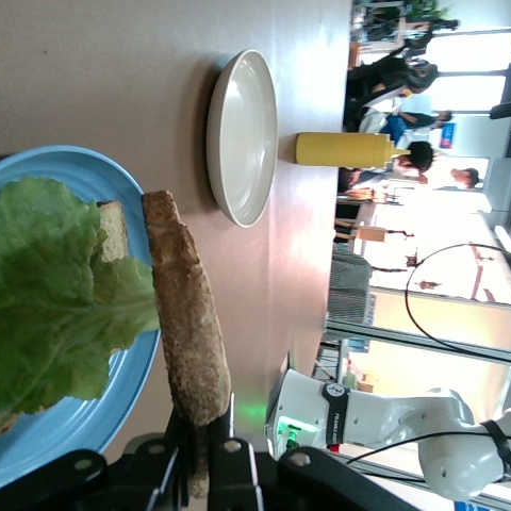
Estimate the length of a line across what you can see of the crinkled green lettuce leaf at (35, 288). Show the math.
True span ≈ 11.9 cm
Opposite edges: (10, 182), (62, 398)
Span in the image = √((62 − 10)² + (398 − 182)²) = 222 px
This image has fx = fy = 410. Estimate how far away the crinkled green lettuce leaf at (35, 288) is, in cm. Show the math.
Depth = focal length × true span / span in the image = 410 × 11.9 / 222 = 22.0 cm
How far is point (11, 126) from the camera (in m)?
0.217
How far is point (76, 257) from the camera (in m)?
0.221
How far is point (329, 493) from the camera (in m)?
0.096
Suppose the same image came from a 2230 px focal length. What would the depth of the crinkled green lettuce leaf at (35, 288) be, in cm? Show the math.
Depth = focal length × true span / span in the image = 2230 × 11.9 / 222 = 119.5 cm
